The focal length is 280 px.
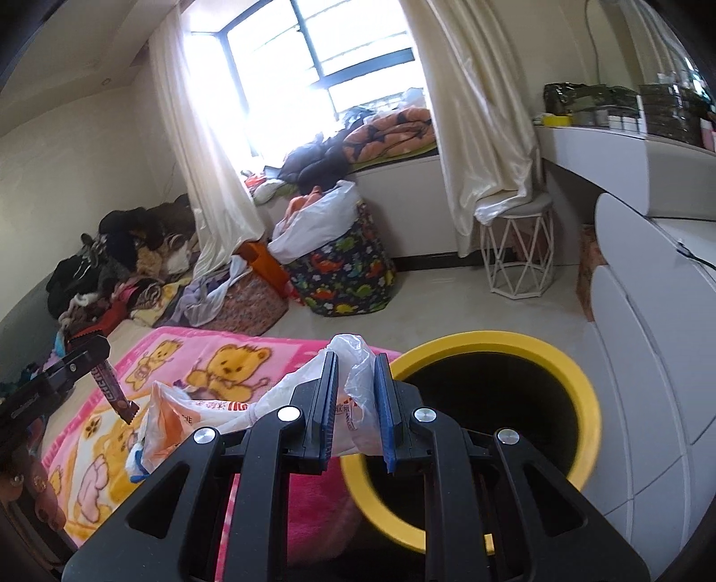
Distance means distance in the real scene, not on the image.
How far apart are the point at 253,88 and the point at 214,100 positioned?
0.599m

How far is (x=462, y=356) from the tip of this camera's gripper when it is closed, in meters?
0.249

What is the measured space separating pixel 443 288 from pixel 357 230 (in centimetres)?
53.7

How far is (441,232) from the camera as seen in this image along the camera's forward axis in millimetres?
1409

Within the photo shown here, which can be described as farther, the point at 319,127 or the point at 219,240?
the point at 319,127

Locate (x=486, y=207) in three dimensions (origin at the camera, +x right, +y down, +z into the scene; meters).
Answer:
(0.533, -0.350, 0.996)

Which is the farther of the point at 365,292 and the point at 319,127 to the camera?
the point at 319,127

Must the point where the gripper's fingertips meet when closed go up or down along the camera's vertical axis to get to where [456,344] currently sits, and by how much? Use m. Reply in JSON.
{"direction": "down", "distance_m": 0.029}

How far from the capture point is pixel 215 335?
0.588 metres

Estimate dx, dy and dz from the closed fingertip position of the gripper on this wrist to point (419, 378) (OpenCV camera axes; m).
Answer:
(0.081, 0.075, 0.208)

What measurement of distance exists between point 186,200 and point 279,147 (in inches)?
35.78

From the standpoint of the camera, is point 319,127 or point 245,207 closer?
point 245,207

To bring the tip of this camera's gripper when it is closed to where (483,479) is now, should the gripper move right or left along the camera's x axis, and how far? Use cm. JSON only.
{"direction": "right", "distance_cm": 3.7}

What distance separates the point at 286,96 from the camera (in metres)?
1.898

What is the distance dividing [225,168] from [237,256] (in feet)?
2.042

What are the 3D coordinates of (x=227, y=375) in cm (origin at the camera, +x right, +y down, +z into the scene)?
(-23.5, 14.9, 44.4)

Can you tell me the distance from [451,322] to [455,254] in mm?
473

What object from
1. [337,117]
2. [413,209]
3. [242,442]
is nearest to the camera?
[242,442]

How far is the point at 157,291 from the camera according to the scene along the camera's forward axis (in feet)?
4.699

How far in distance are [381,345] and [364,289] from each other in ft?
0.960

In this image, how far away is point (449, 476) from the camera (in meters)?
0.053

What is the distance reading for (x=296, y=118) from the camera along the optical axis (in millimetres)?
1985

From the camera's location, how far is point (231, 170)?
1548mm

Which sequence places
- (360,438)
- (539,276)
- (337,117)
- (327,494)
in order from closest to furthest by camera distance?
1. (360,438)
2. (327,494)
3. (539,276)
4. (337,117)

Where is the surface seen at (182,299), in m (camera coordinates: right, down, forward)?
(-1.000, 0.035, 1.351)

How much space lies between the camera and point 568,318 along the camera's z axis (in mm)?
885

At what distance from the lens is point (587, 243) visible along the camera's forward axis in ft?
2.523
